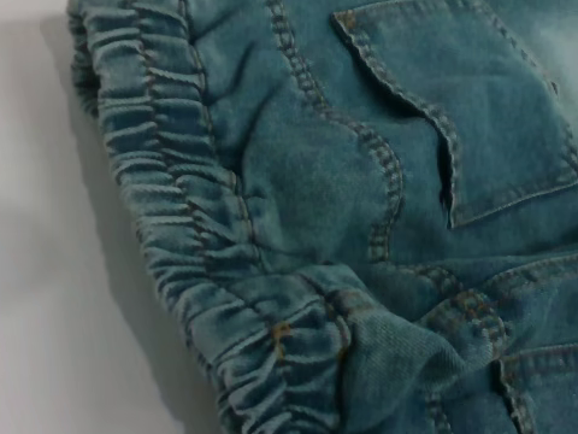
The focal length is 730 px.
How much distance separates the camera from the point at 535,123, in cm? Approximately 38.4 cm
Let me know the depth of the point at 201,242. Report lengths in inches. Approximately 9.7 in
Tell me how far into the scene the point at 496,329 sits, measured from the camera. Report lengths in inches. Approximately 10.0 in
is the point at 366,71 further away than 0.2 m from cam Yes
